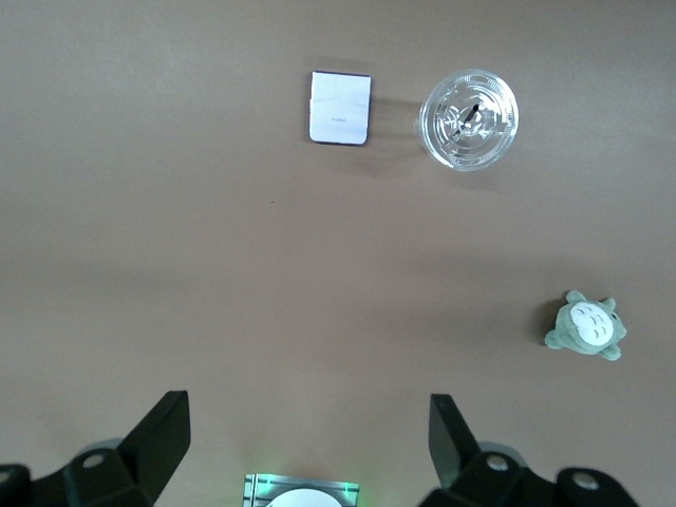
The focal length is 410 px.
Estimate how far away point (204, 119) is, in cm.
54.0
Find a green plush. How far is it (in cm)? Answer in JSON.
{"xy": [587, 327], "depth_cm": 56.2}
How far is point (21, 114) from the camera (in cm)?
53.1
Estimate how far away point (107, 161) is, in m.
0.550
